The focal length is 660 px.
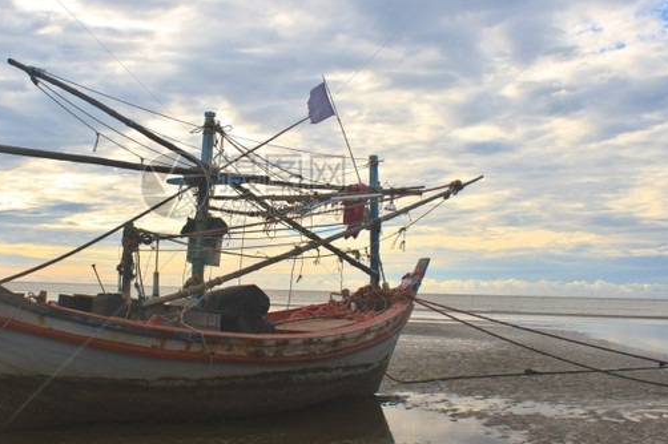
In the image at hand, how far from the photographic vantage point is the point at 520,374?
20.2 meters

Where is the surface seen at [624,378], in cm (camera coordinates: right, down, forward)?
(800, 435, 2013)

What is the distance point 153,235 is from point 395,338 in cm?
633

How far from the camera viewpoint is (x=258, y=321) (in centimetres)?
1311

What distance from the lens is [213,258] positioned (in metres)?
15.2

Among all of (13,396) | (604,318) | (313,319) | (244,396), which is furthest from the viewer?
(604,318)

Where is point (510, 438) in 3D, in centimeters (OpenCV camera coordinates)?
(292, 366, 1199)

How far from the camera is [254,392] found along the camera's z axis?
1219 centimetres

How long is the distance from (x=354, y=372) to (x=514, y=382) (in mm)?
6033

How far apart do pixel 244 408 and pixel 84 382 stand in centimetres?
319

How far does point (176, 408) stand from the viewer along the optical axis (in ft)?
36.7

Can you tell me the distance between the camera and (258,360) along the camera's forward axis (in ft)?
39.3

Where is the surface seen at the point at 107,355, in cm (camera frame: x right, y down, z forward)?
(-358, 212, 1016)

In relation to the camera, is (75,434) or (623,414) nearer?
(75,434)

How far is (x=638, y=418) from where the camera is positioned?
14.3 metres

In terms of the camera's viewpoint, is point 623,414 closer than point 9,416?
No

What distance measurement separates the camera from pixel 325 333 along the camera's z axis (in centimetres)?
1333

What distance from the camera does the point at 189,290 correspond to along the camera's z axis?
13.7 m

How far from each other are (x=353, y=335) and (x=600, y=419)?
5.03 metres

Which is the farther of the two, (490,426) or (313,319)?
(313,319)

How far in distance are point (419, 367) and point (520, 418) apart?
7711 mm

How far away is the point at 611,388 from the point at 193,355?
467 inches

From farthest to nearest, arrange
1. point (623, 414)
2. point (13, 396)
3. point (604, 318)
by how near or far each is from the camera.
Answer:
1. point (604, 318)
2. point (623, 414)
3. point (13, 396)
